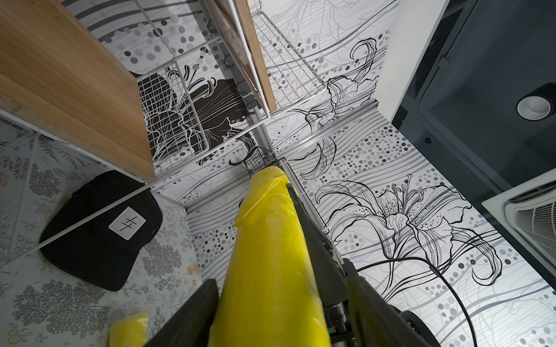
Where does the black cap at (x=102, y=228) sit laterally compared with the fingertips, in millimetres? Digits only. Positive means right.
=> -342
How deep is the black cap at (x=102, y=228) relative to the fingertips, in the gripper's pointing direction, in millimetres? Digits only.
=> 228
